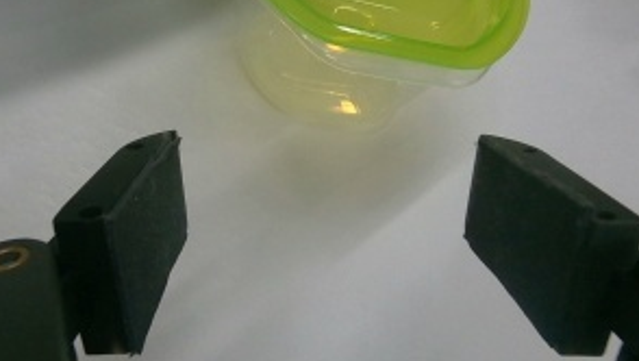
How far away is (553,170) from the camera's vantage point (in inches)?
3.50

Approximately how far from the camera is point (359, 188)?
0.179m

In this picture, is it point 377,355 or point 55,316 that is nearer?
point 55,316

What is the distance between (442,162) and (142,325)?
5.75 inches

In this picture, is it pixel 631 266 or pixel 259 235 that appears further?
pixel 259 235

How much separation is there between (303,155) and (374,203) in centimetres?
3.2

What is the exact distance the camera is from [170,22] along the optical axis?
0.602 feet

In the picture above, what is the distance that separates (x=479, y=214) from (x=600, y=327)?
0.106ft

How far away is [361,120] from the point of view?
0.193 m

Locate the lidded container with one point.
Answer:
(379, 16)

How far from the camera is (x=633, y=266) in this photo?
0.252 feet

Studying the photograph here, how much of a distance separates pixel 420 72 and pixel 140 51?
105 mm

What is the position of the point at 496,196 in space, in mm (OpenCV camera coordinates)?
(36, 3, 99)

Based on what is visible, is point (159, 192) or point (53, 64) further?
point (53, 64)

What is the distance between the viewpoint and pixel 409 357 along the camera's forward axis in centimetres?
15.6

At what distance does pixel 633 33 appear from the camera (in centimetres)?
28.9

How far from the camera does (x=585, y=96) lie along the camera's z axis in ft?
0.812

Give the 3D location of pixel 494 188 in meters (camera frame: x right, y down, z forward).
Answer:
(0.036, 0.002, 0.100)
